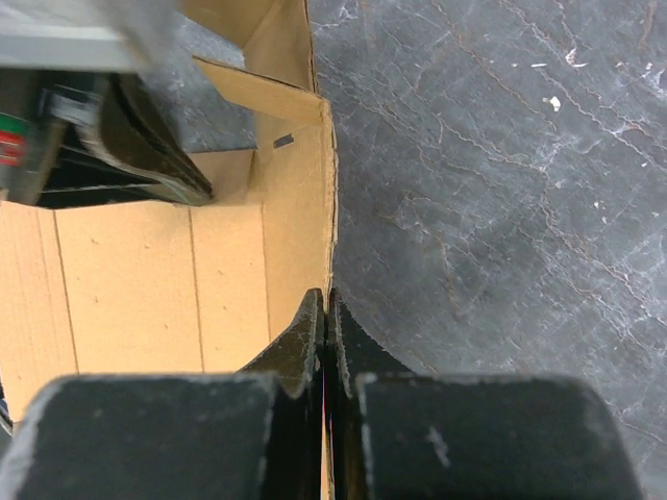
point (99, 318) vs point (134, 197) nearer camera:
point (134, 197)
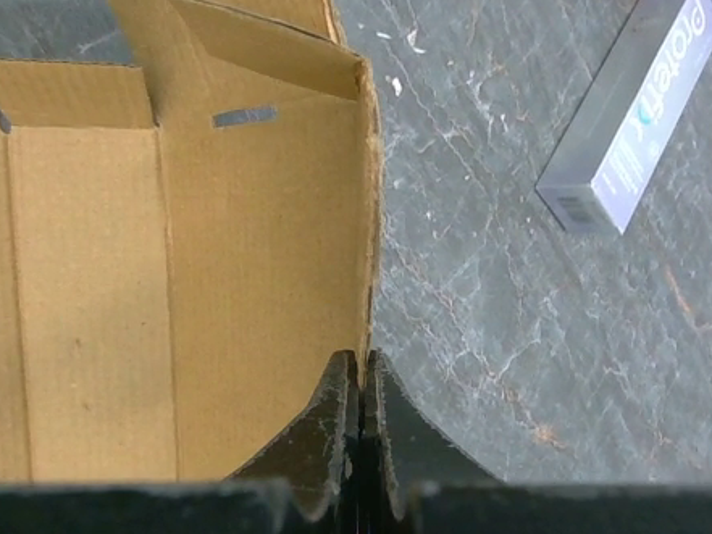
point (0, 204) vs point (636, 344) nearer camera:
point (0, 204)
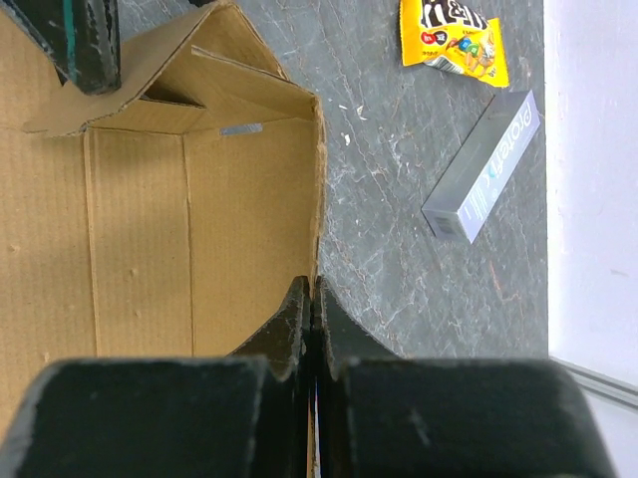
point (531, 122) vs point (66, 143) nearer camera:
point (66, 143)
